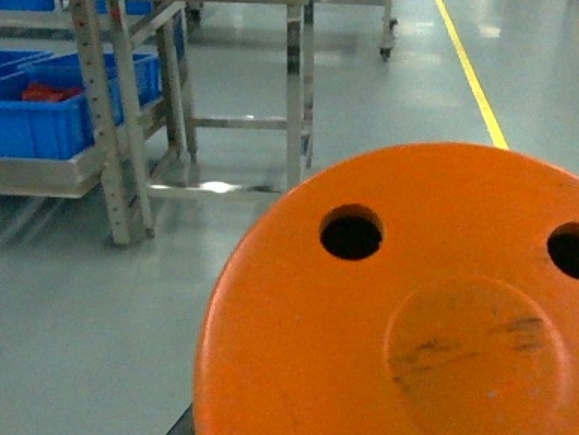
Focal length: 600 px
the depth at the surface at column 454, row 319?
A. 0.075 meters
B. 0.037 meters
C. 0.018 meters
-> A.
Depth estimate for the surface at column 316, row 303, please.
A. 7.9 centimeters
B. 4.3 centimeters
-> A.
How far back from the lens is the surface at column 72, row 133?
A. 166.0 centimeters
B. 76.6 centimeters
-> A.
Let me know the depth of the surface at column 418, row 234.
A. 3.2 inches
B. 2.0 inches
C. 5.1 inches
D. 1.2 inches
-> A.
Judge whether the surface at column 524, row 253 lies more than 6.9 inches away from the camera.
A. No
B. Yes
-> A.
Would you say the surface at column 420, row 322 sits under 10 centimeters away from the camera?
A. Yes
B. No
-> A.
